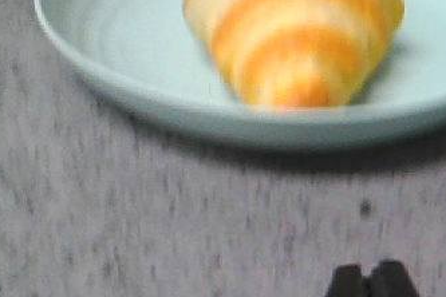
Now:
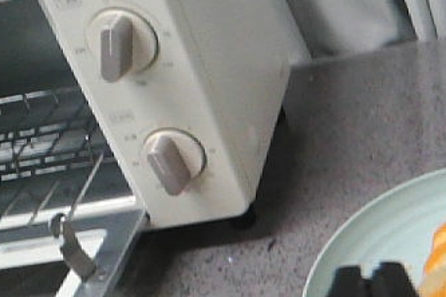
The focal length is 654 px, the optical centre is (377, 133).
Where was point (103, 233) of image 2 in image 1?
out of view
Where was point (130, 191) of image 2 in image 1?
out of view
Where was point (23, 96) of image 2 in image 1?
out of view
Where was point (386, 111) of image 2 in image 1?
out of view
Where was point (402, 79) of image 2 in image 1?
out of view
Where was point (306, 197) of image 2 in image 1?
out of view
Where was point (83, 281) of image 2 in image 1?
out of view
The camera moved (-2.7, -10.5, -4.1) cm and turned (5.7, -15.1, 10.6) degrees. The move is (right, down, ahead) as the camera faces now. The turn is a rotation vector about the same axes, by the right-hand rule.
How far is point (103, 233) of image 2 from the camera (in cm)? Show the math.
Match in image 1: out of view, so can't triangulate
Depth by eye ≈ 40.1 cm
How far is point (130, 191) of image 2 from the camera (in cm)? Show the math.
Match in image 1: out of view, so can't triangulate
Depth by eye ≈ 41.6 cm
